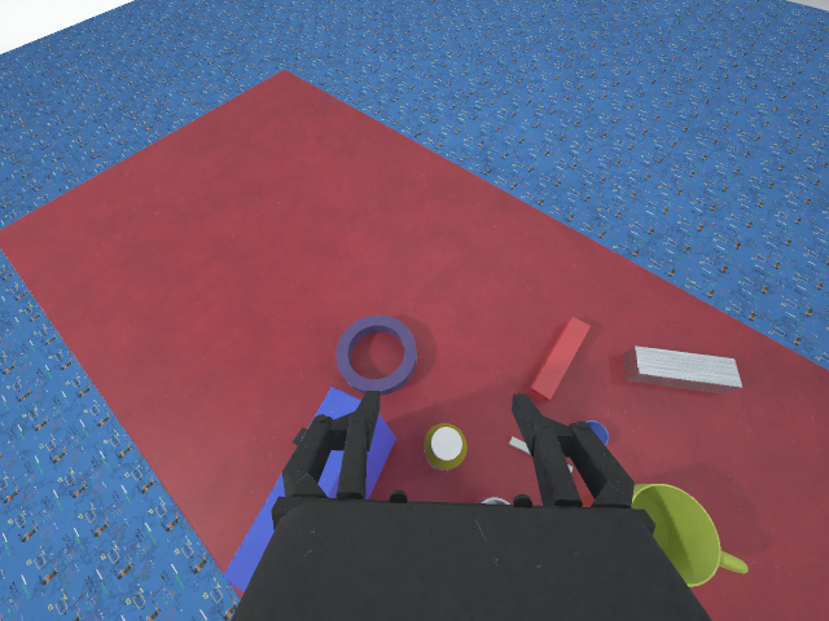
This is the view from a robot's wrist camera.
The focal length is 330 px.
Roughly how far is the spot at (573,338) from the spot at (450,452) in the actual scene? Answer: 23.9 cm
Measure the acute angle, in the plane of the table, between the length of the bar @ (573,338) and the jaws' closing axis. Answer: 55°
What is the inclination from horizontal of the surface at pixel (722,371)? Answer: 0°
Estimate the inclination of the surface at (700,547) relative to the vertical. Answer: 2°
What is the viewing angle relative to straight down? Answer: 27°
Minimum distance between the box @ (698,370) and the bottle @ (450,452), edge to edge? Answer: 23.6 cm
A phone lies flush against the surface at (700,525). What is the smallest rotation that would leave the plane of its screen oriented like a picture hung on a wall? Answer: 1°
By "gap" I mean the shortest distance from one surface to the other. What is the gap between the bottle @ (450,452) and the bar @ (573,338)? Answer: 11.1 cm
